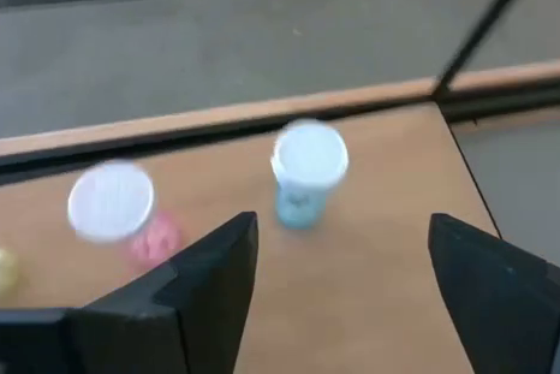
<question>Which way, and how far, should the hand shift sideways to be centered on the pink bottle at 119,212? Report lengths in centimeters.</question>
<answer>7.0 left</answer>
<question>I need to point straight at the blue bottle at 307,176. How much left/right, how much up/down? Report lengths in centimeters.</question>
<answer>1.1 left, 0.4 up</answer>
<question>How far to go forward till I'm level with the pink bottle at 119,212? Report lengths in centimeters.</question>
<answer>1.2</answer>
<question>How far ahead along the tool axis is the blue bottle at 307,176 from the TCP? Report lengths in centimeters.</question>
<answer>3.0</answer>
